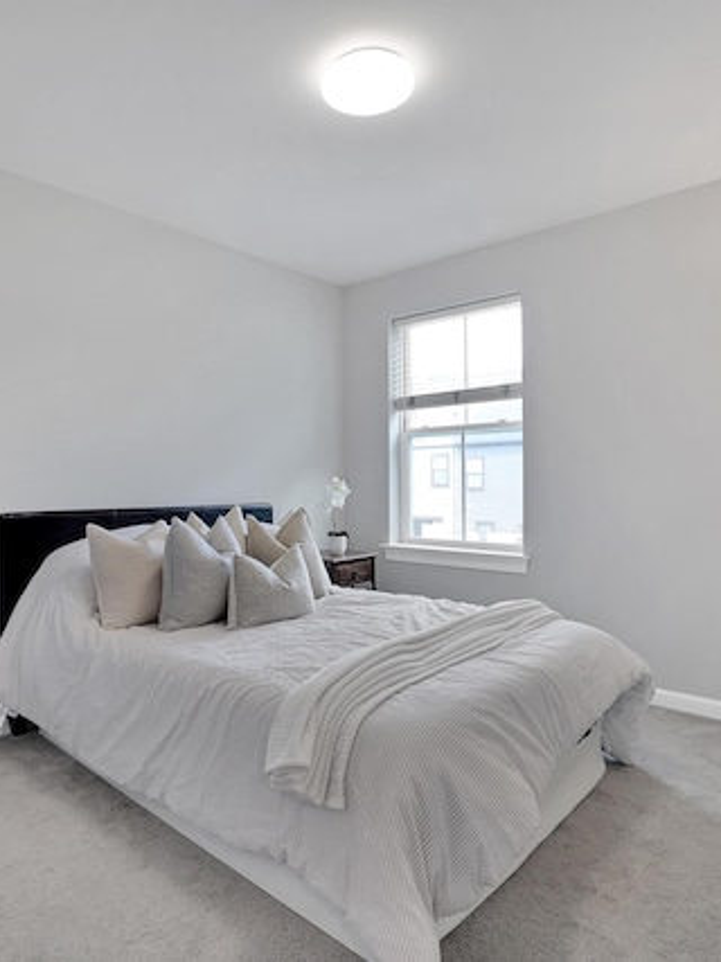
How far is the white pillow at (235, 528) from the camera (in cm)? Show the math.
Edge pixels: (230, 507), (245, 550)
Real size ≈ 22.4 cm
Size in pixels = √((245 - 230)² + (550 - 507)²) = 46 px
Focal length ≈ 620 px
Depth = focal length · real size / size in pixels = 620 · 22.4 / 46 = 301.9 cm
